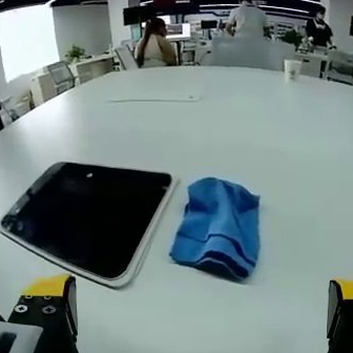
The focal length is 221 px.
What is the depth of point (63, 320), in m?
0.062
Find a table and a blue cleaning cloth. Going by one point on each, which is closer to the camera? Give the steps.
Table: pixel (315, 160), depth ≈ 30.4 cm
Blue cleaning cloth: pixel (217, 226), depth ≈ 19.4 cm
Depths: 19.4 < 30.4
Closer: blue cleaning cloth
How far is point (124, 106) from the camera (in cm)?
54.5
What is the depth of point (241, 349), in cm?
12.5
